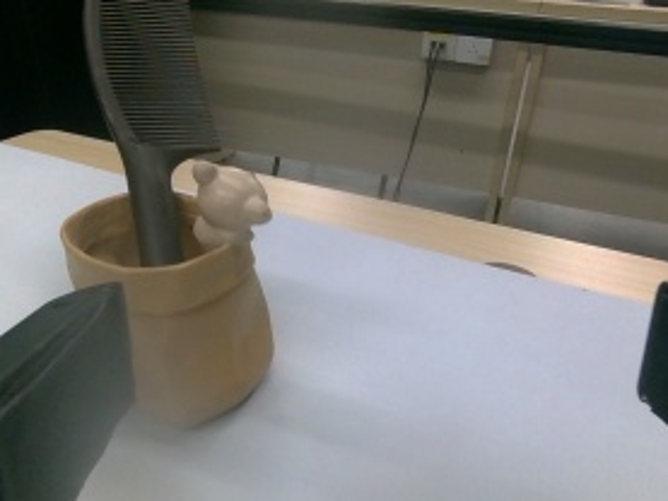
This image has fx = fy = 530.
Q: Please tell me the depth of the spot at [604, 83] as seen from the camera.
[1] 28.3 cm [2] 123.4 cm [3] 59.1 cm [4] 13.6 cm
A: [2]
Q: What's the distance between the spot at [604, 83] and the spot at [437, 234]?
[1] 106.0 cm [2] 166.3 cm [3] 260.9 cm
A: [1]
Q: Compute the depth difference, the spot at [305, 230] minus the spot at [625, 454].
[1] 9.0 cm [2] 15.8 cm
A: [2]
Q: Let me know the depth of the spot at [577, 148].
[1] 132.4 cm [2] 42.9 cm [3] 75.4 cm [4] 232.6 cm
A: [1]
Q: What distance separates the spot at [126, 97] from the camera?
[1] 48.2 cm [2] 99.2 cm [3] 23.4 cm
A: [3]
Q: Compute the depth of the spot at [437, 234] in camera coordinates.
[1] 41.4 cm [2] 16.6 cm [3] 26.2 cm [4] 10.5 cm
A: [1]
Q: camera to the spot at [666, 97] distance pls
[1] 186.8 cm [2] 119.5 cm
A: [2]
